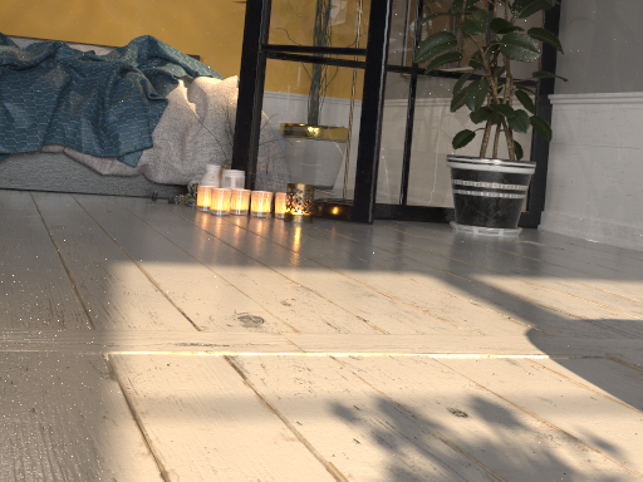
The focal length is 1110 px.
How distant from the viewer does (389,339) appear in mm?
1817

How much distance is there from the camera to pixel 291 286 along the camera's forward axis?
2376 millimetres

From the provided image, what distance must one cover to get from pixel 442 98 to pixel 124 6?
2.91 meters

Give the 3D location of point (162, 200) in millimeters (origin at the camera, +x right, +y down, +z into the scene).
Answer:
(-671, -179, 4837)

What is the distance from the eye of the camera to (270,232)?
11.9ft

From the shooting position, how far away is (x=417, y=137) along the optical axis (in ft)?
15.4

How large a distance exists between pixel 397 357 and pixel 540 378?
22 cm

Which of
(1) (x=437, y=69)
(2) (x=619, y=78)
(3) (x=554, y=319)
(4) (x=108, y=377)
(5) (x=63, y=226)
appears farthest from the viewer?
(1) (x=437, y=69)

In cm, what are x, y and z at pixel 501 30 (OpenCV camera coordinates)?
(70, -82, 426)

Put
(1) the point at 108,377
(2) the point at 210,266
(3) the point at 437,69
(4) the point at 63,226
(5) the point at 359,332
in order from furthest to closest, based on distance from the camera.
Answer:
(3) the point at 437,69 → (4) the point at 63,226 → (2) the point at 210,266 → (5) the point at 359,332 → (1) the point at 108,377

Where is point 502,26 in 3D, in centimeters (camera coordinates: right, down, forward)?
(70, -83, 423)

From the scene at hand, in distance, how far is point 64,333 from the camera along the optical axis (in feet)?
5.53

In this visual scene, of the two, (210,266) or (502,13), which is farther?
(502,13)

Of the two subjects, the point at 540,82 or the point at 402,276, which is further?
the point at 540,82

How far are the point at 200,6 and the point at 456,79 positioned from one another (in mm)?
2782

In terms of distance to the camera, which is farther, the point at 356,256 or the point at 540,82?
the point at 540,82

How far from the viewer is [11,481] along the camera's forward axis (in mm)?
1017

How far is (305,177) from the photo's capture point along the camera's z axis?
4345 millimetres

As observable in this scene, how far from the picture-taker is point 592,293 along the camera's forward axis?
2.64 meters

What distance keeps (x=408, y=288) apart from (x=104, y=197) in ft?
8.15

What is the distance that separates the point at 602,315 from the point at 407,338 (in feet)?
2.01

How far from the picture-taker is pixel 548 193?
4847 mm

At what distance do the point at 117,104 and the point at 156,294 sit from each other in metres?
2.73
